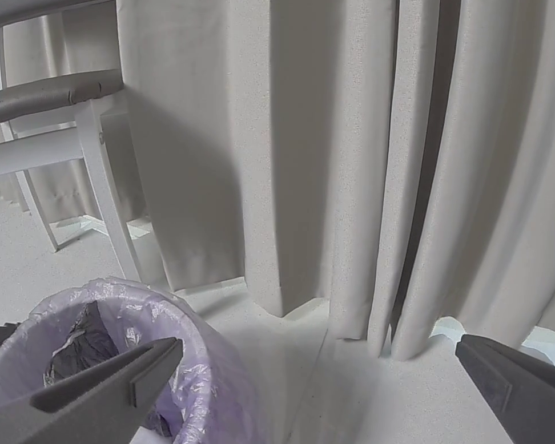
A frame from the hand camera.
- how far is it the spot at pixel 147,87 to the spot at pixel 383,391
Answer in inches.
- 23.2 in
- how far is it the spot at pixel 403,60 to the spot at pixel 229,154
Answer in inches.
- 12.7 in
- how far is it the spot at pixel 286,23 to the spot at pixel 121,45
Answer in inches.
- 9.8 in
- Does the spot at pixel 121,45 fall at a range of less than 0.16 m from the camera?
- No.
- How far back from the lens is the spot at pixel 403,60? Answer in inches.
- That's 9.1 in.
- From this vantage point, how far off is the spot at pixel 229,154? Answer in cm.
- The camera is 48.6 cm from the spot at pixel 229,154.
